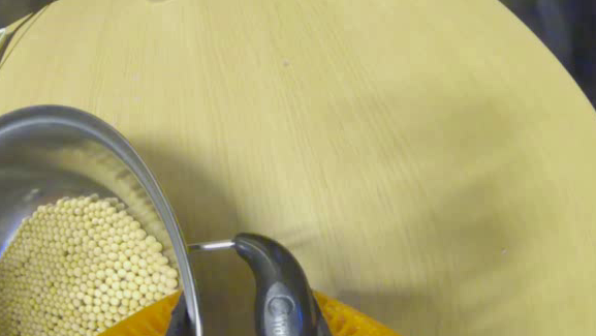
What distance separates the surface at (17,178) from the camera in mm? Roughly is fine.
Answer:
173 mm
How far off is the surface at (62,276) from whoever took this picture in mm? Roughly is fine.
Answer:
171 mm
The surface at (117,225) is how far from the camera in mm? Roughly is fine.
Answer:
186 mm
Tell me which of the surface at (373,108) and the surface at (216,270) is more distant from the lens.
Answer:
the surface at (373,108)
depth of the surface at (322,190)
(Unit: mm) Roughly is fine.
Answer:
203 mm
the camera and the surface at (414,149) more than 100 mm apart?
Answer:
yes
